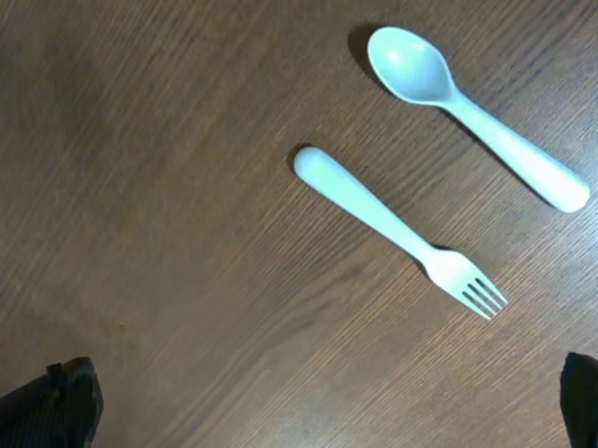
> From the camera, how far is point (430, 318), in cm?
Estimated at 30.7 cm.
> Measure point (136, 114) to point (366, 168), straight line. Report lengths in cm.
About 15.2 cm, straight-line.
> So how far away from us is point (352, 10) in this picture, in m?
Roughly 0.260 m from the viewpoint.
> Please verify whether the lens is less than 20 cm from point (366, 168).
No.
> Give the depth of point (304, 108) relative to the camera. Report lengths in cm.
Estimated at 28.0 cm.
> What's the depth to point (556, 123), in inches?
About 10.3 in.
